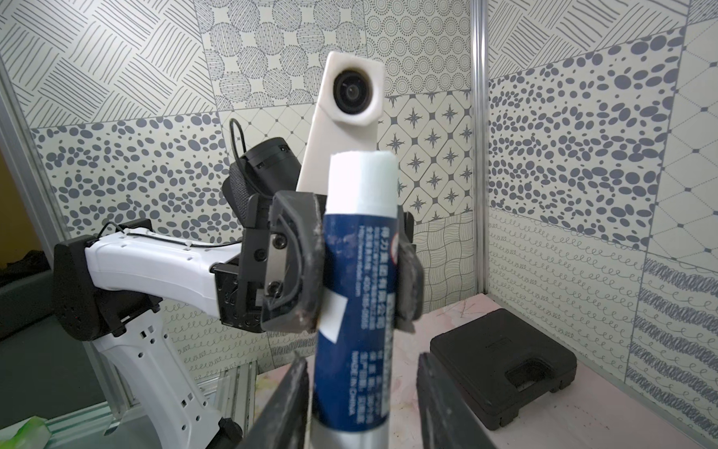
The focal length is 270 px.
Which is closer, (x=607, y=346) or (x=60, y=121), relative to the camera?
(x=60, y=121)

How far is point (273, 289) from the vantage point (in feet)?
0.451

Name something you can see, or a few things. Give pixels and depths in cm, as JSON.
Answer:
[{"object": "uncapped glue stick", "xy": [362, 186], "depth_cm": 8.2}]

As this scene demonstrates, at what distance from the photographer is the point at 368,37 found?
24.97 inches

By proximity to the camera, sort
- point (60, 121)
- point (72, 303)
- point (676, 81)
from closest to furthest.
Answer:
point (72, 303) < point (676, 81) < point (60, 121)

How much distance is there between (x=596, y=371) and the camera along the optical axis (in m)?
0.605

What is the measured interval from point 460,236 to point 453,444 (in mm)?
860

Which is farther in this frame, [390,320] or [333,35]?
[333,35]

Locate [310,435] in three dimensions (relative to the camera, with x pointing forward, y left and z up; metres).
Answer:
(0.086, 0.015, -0.060)

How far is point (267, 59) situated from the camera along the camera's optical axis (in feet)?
1.899

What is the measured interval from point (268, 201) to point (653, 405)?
78.6cm

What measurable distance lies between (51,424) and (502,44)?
1.353 meters

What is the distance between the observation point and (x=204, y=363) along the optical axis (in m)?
0.707

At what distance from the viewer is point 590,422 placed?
0.501 metres

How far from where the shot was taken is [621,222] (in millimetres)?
520

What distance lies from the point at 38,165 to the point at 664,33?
108.8cm

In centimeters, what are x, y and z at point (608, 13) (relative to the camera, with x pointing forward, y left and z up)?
(46.6, -44.0, 34.7)

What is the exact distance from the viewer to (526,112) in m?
0.657
